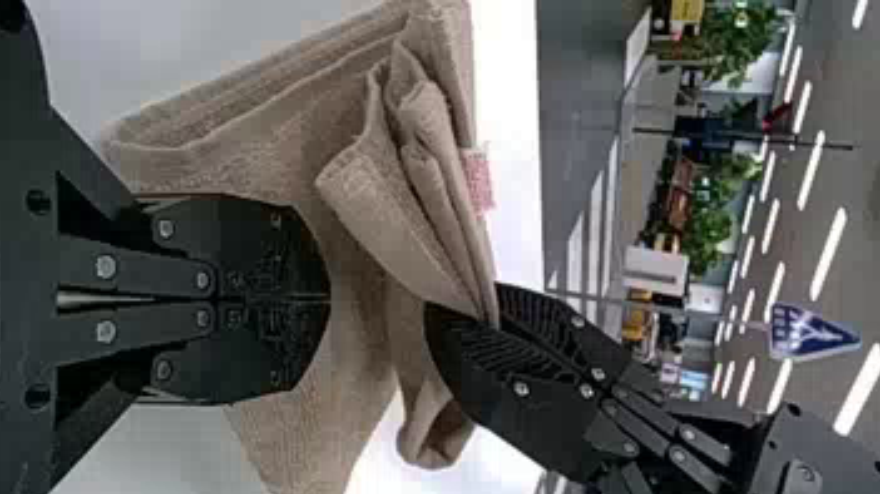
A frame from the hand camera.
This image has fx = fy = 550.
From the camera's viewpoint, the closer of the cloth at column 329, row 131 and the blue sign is the cloth.
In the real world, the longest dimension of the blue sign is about forty-nine centimetres.
